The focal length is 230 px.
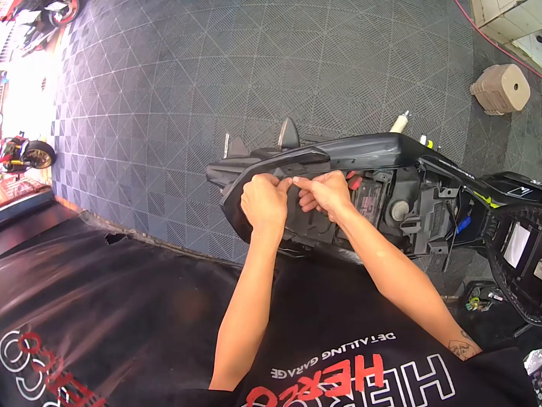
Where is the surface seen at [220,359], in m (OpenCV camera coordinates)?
(-0.078, 0.220, 0.272)

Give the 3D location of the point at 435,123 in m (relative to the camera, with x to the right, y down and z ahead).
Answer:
(0.946, -0.469, 1.044)

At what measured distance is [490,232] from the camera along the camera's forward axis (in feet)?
1.605

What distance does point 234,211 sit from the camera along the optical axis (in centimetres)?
45.1

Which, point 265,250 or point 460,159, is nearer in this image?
point 265,250

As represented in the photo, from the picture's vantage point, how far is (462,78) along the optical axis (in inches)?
34.93

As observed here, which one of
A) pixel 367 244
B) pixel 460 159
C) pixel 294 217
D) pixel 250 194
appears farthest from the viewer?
pixel 460 159

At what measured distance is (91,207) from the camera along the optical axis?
1880 mm

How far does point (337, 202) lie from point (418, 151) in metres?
0.310

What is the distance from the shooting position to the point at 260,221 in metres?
0.391

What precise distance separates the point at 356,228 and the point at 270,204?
5.93 inches

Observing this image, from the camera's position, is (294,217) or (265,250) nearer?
(265,250)

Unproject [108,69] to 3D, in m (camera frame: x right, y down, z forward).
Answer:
(-1.485, -1.150, 1.424)

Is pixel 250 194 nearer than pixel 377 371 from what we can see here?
No

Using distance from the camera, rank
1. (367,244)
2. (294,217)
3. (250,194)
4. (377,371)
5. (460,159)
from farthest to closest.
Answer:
(460,159), (294,217), (250,194), (367,244), (377,371)

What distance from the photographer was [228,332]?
295 mm

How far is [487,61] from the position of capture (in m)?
0.761

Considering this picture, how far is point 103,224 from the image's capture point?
1.845 metres

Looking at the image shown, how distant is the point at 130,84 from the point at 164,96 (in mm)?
427

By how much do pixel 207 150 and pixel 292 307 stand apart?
1260mm

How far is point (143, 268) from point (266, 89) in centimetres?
140.6

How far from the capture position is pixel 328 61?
1.111 meters

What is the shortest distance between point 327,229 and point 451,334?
0.355 metres
